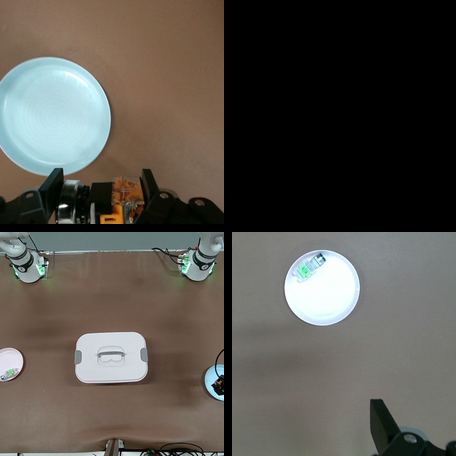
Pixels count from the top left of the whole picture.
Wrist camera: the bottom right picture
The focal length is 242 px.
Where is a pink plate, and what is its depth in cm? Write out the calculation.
Pixel: (329, 300)
Edges: (284, 288), (360, 288)
Size in the image = 360 - 284 = 76 px
Real size: about 18.5 cm
Depth = focal length * real size / size in the image = 242 * 18.5 / 76 = 58.9 cm
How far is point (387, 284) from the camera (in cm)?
60.0
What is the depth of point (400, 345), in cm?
61.9
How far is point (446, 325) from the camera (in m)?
0.607
